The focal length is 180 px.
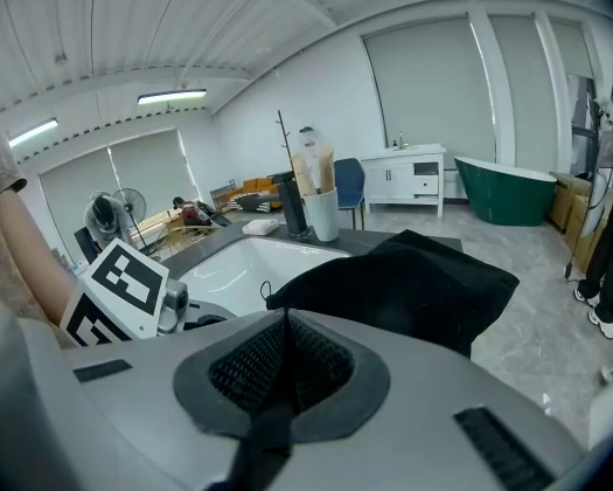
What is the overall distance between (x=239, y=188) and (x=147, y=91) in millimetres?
2968

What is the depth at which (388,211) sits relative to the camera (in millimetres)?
2324

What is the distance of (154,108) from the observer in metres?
2.288

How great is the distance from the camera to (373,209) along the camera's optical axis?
2.457m

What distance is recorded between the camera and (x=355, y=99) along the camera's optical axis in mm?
2089

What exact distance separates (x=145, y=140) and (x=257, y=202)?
3.176 m

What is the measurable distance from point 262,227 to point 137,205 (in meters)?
4.249

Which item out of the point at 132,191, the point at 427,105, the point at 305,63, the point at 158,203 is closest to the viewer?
the point at 427,105

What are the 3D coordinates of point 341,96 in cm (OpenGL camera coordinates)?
(59.2, 225.2, -214.3)

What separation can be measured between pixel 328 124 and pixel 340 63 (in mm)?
990

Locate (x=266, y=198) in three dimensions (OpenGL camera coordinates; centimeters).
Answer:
(-77.0, 91.9, -328.6)

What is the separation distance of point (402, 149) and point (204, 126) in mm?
4675

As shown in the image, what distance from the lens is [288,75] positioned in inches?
89.39

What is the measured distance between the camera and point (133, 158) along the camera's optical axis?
2.571 meters

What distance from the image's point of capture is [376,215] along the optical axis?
229.0 centimetres

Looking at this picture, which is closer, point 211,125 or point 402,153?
point 402,153

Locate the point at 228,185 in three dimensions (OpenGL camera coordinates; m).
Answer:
(-2.241, 1.709, -4.560)

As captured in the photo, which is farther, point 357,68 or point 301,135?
point 301,135

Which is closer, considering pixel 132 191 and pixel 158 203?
pixel 132 191

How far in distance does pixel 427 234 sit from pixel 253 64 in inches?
155.11

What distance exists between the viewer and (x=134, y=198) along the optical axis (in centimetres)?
273.1

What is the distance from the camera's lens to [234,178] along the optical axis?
173.66 inches

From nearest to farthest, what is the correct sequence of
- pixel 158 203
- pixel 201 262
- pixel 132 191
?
pixel 201 262 → pixel 132 191 → pixel 158 203
